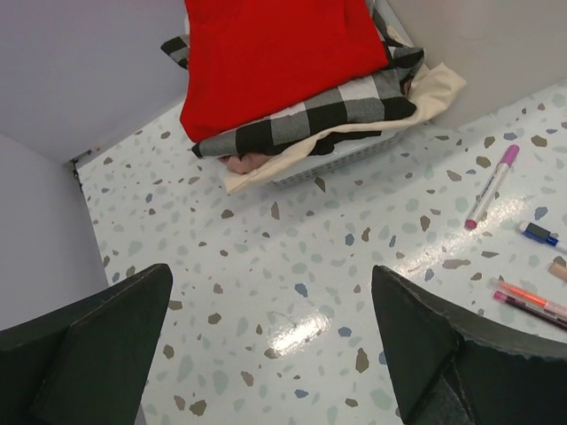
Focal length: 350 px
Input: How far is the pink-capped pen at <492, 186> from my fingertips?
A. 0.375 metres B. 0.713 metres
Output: A
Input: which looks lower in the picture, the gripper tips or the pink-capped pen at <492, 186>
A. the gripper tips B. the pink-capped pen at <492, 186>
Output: A
